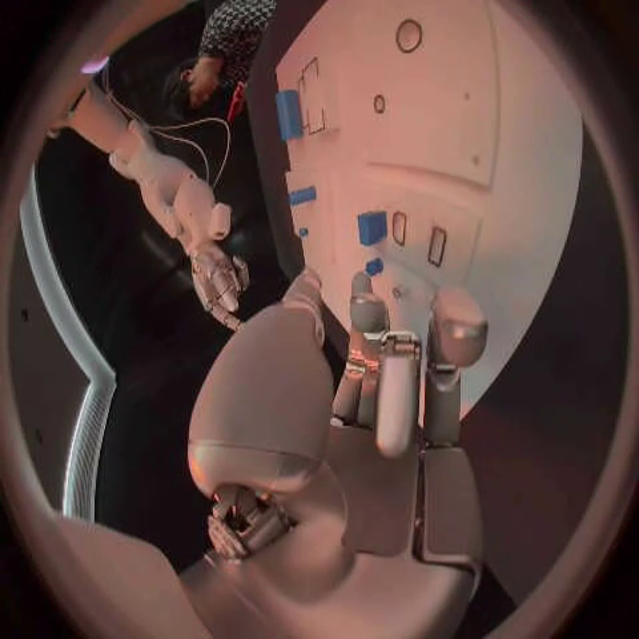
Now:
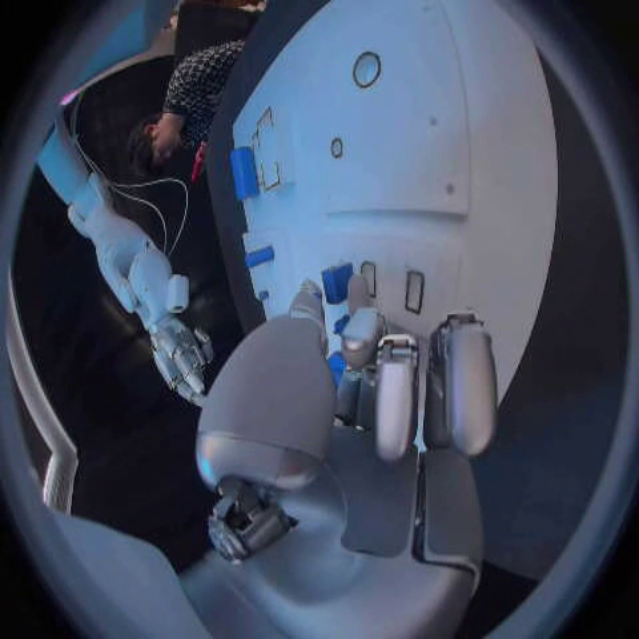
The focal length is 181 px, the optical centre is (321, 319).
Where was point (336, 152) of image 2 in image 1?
[378, 108]
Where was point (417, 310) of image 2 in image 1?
[438, 264]
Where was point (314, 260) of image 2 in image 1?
[353, 205]
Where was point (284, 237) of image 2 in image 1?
[326, 180]
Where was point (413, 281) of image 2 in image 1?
[437, 237]
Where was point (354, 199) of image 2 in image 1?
[392, 153]
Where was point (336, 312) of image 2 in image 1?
[368, 252]
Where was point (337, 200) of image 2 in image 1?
[376, 152]
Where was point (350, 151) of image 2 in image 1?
[391, 108]
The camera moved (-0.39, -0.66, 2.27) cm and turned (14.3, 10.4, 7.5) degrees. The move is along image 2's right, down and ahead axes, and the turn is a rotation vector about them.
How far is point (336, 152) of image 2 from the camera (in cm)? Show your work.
Same point in image 1: (378, 108)
Lens distortion: too large to triangulate
Depth ≈ 11.4 cm
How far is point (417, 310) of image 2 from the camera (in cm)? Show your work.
Same point in image 1: (438, 264)
Lens distortion: too large to triangulate
Depth ≈ 11.1 cm
